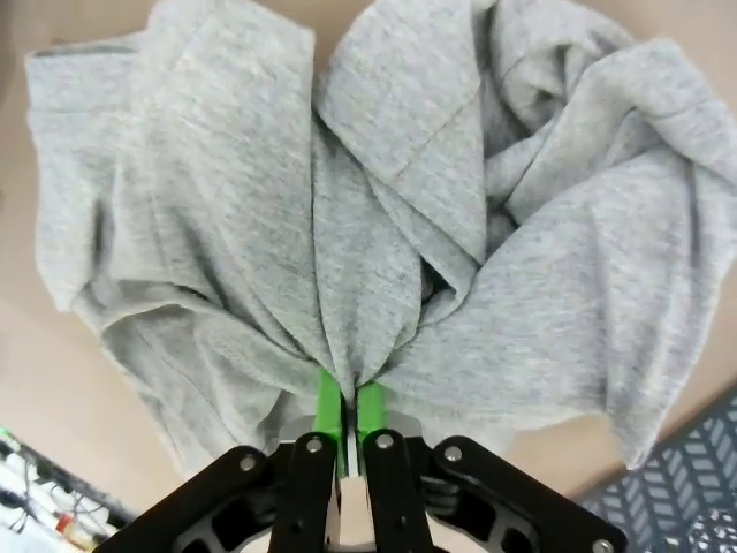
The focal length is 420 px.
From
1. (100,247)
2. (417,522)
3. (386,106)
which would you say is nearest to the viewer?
(417,522)

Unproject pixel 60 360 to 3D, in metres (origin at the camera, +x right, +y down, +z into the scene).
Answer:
(-0.194, 0.046, 0.212)

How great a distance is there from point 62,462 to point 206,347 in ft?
1.129

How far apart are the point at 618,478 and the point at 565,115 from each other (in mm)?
249

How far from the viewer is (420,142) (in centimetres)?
10.1

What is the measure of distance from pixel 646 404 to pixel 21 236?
0.896ft

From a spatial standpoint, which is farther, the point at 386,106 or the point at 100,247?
the point at 100,247

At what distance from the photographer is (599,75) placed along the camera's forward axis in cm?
8.9

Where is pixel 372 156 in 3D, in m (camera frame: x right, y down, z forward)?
(0.001, -0.033, 0.105)

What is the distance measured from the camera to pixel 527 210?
114mm

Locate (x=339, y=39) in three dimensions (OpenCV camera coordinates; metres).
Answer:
(-0.009, -0.071, 0.107)

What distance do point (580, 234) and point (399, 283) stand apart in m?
0.053

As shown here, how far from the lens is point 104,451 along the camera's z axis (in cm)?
27.8

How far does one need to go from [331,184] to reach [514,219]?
0.177 feet

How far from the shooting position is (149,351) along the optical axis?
0.518 feet

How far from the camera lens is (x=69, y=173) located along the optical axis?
0.377 ft

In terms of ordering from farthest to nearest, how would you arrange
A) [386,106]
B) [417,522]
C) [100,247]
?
[100,247] → [386,106] → [417,522]

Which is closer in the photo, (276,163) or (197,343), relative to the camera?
(276,163)

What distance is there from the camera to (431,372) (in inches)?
5.01

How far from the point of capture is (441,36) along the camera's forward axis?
0.290 feet

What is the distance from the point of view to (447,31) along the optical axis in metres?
0.088

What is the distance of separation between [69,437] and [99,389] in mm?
117

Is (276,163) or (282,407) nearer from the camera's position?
(276,163)
